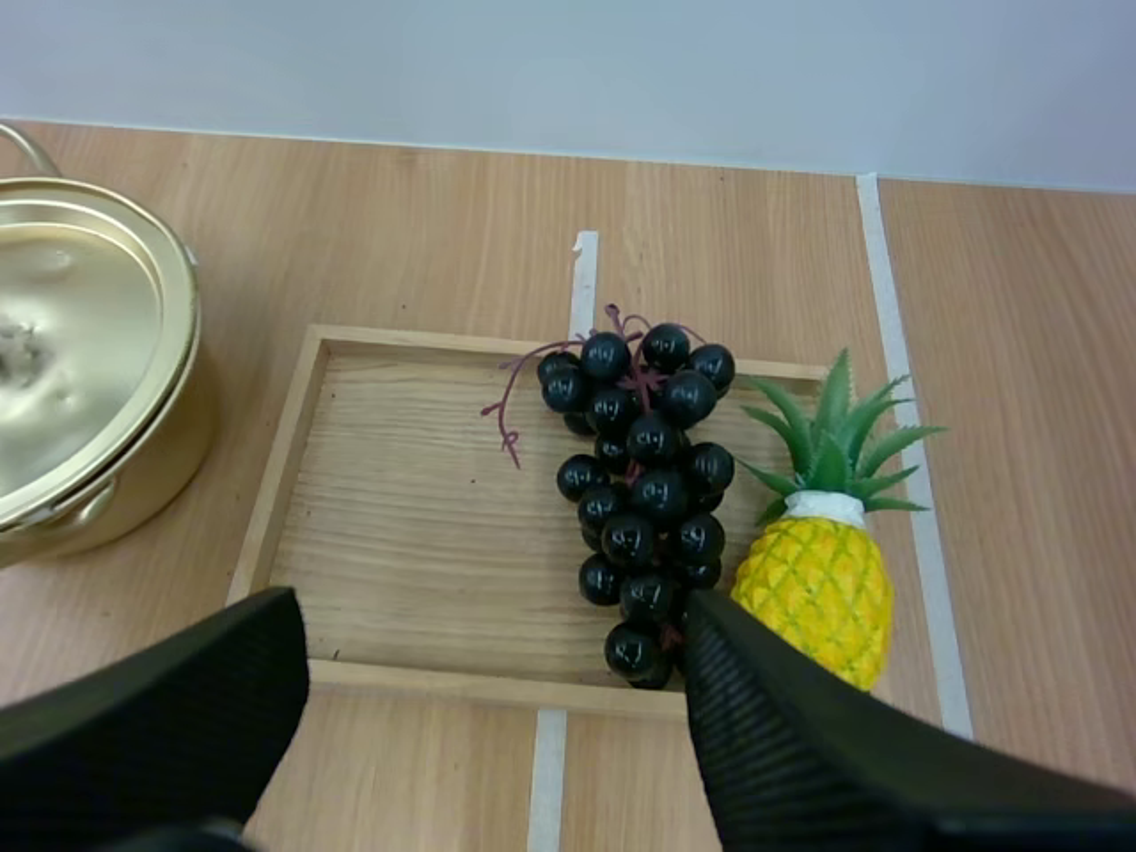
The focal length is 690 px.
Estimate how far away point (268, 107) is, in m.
0.399
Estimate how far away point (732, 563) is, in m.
0.297
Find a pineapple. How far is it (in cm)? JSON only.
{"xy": [813, 581], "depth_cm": 23.7}
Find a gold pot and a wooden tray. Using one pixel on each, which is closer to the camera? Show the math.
Gold pot: pixel (103, 382), depth ~ 25.8 cm
Wooden tray: pixel (432, 558), depth ~ 29.6 cm
Compare the depths: 25.8 < 29.6
Closer: gold pot
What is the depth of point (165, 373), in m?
0.257
